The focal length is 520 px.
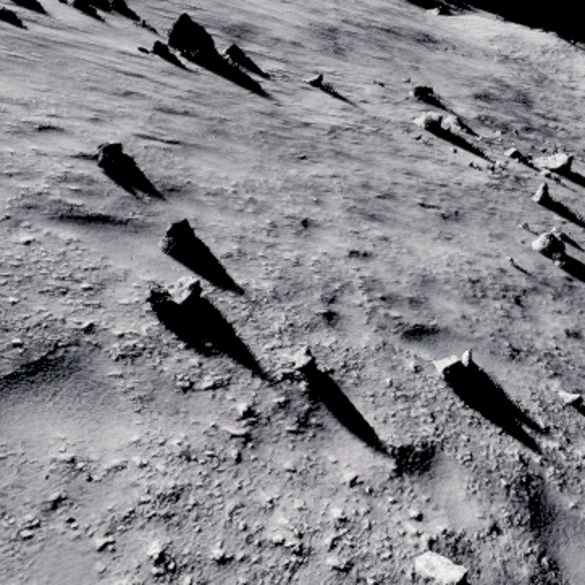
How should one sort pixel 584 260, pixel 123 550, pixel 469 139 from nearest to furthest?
pixel 123 550 < pixel 584 260 < pixel 469 139

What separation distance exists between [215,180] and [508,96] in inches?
1634

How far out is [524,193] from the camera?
1775cm

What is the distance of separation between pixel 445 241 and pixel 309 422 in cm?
730

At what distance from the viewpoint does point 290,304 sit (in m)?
5.92

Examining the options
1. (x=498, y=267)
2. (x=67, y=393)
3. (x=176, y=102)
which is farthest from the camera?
(x=176, y=102)

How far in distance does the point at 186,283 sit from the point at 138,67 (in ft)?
38.0

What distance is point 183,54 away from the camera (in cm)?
1819

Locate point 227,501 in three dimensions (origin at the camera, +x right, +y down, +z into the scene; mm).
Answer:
(-394, 1284, 3435)

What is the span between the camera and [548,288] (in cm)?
1058

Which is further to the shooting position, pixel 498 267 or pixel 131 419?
pixel 498 267

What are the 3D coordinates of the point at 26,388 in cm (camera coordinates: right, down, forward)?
(-171, 60, 359)

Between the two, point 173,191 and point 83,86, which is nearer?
point 173,191

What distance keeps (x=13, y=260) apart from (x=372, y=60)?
3529cm

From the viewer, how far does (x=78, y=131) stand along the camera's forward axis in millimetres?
8101

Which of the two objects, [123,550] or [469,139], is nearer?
[123,550]

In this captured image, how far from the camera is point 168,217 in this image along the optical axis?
6678 millimetres

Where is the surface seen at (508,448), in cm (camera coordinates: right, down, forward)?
(214, 151, 513)

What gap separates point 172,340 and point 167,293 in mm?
513

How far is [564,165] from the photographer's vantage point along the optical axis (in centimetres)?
2248

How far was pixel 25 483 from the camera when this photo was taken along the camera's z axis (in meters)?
3.06

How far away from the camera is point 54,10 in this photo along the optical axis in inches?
694

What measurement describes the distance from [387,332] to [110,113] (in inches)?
266
